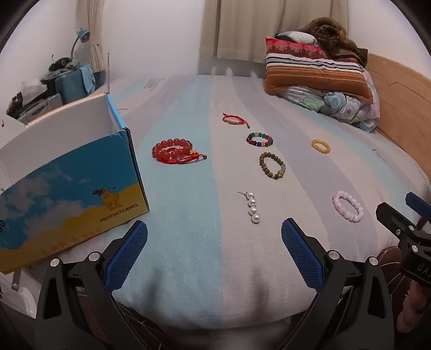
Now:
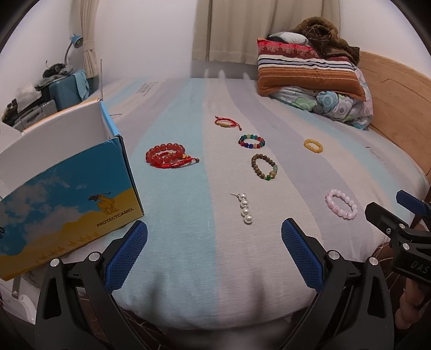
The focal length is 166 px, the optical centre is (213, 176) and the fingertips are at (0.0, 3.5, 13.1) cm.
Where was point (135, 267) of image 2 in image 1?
[136, 266]
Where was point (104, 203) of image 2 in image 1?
[108, 198]
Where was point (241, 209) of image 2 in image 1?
[248, 208]
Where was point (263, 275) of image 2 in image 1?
[268, 276]
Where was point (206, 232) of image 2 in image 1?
[212, 231]
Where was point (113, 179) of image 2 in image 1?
[120, 173]
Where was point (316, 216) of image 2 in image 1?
[322, 218]
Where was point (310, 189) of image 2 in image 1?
[318, 190]
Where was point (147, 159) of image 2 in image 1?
[154, 154]
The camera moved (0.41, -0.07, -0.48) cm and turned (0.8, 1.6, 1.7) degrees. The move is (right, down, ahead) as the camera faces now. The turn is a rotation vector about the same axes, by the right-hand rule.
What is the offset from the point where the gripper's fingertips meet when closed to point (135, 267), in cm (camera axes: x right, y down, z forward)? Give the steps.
Same point in image 1: (136, 266)
Lens distortion: too large to triangulate
Estimated depth ≈ 15.5 cm
Right of the camera ≈ -9.1 cm
Down from the camera ≈ 10.5 cm
From the fingertips = (right, down, depth) - fingertips = (-9.1, 10.5, 15.5) - (0.0, 3.5, 13.1) = (-9.1, 7.0, 2.4) cm
If I closed now, would that point be between the fingertips? no
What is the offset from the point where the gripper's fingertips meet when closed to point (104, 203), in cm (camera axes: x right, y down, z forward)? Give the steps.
Same point in image 1: (108, 198)
Lens distortion: too large to triangulate
Estimated depth ≈ 15.6 cm
Right of the camera ≈ -12.4 cm
Down from the camera ≈ 3.0 cm
From the fingertips = (right, down, depth) - fingertips = (-12.4, 3.0, 15.6) - (0.0, 3.5, 13.1) = (-12.4, -0.5, 2.5) cm
If I closed now, would that point be between the fingertips? no
